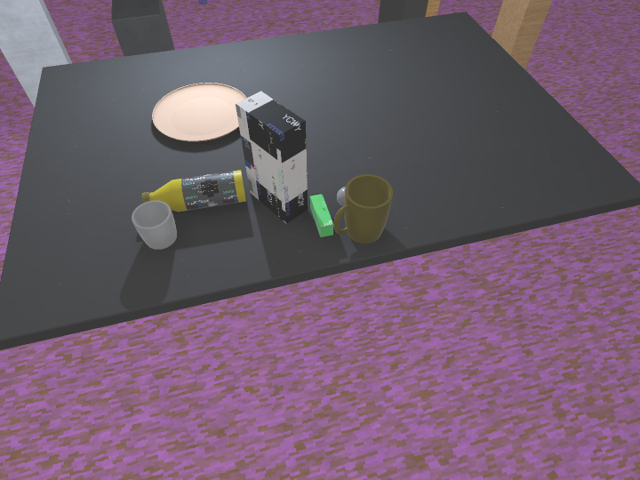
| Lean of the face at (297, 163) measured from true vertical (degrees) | 0 degrees |
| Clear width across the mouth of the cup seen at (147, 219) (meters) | 0.059 meters |
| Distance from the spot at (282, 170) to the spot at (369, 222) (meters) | 0.172 meters |
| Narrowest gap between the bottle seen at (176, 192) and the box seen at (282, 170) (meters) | 0.010 meters |
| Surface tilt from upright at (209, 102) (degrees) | 90 degrees |
